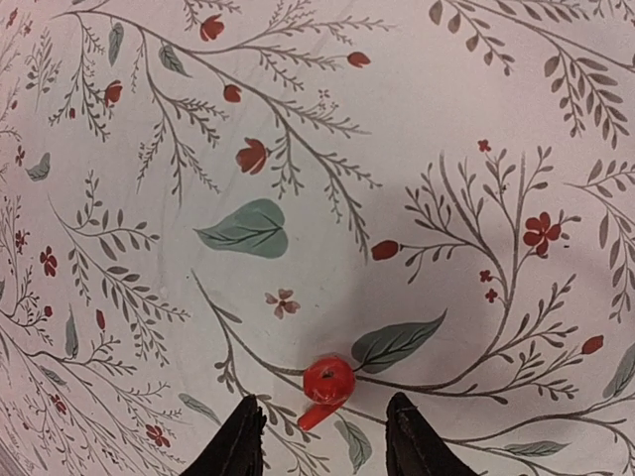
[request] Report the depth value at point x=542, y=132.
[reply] ~0.087 m
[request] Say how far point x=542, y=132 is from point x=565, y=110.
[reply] ~0.013 m
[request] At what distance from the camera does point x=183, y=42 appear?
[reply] ~0.110 m
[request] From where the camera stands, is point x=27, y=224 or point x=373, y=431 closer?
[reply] Point x=373, y=431
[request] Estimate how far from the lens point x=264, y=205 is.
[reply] ~0.109 m
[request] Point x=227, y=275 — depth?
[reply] ~0.114 m
